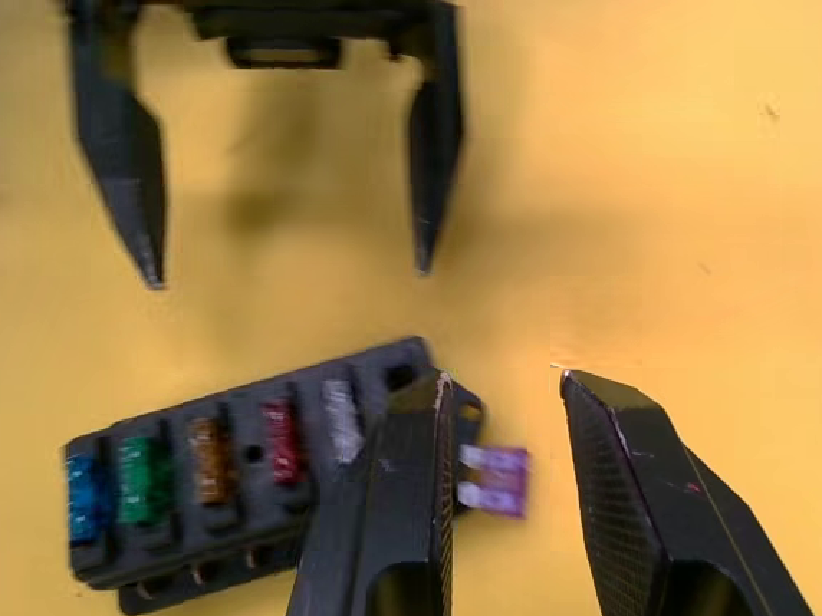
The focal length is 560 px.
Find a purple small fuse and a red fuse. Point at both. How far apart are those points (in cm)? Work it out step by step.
Purple small fuse: pixel (495, 473), depth: about 14.6 cm
Red fuse: pixel (278, 412), depth: about 15.2 cm
Gap across the image: about 6.0 cm
Depth gap = 15.2 - 14.6 = 0.6 cm
Total distance = sqrt(gap across the image^2 + depth gap^2) = sqrt(6.0^2 + 0.6^2) = 6.0 cm
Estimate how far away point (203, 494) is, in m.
0.143
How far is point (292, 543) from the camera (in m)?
0.150
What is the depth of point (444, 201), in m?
0.160
